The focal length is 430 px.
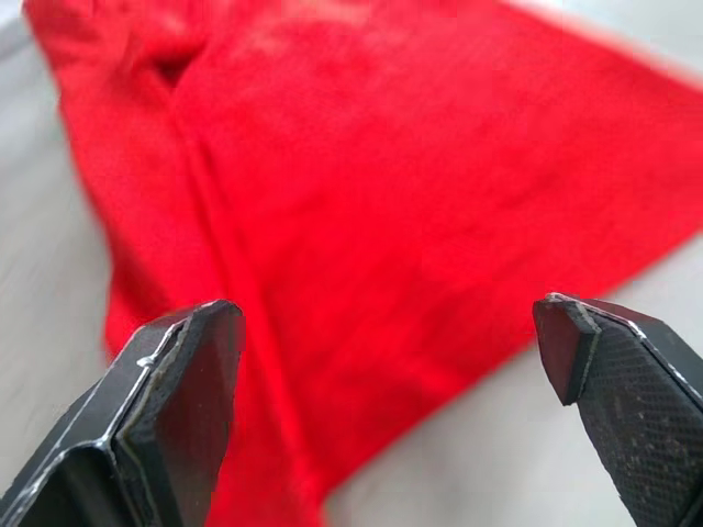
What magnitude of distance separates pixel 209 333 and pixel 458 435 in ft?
0.255

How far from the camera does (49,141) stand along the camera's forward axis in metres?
0.239

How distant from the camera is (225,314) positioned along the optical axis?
0.283 ft

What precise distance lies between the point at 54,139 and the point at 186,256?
13.1cm

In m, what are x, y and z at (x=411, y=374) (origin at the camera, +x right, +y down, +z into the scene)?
(0.019, 0.036, 0.134)

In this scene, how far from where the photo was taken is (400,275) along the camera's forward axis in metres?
0.158

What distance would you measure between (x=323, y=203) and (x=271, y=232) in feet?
0.084

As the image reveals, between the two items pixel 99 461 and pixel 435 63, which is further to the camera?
pixel 435 63

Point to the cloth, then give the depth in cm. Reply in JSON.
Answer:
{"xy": [364, 220], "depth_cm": 17.9}

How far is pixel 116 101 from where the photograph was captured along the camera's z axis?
0.831 ft

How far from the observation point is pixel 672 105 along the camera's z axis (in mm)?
178

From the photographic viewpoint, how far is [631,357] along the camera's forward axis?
0.070 meters

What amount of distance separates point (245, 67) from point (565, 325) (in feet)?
0.775

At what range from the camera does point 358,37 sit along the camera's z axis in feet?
0.830

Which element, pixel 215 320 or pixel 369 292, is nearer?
pixel 215 320

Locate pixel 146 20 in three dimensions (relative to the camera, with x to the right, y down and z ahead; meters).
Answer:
(-0.137, -0.160, 0.282)

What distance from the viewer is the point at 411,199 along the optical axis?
181 millimetres

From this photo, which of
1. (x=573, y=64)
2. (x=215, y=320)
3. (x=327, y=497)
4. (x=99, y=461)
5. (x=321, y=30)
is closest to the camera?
(x=99, y=461)
